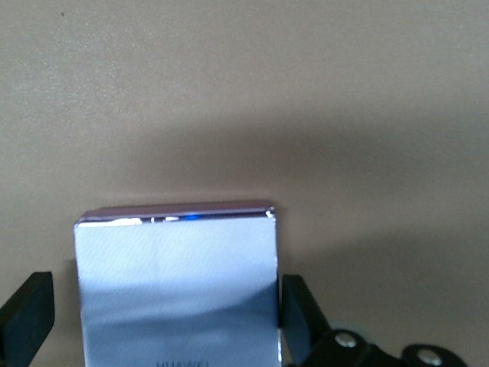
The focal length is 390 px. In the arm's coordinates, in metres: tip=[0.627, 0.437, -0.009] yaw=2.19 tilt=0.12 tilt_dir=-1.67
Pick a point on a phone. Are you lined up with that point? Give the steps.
Phone: at (174, 287)
Where the gripper would land: (171, 284)
Gap right in the image ≈ 0.004 m
Gap up in the image ≈ 0.006 m
Image right, in the arm's axes = (cos(yaw), sin(yaw)) = (cos(2.19), sin(2.19)) = (-0.580, 0.814)
Image up, in the arm's axes = (-sin(yaw), cos(yaw)) = (-0.814, -0.580)
Move = gap right × image right + gap up × image up = 0.004 × (-0.580, 0.814) + 0.006 × (-0.814, -0.580) = (-0.007, 0.000) m
New position = tip + move = (0.627, 0.437) + (-0.007, 0.000) = (0.620, 0.437) m
Distance to move = √((-0.007)² + 0.000²) = 0.007 m
Lined up (within 0.02 m)? 0.007 < 0.02, so yes
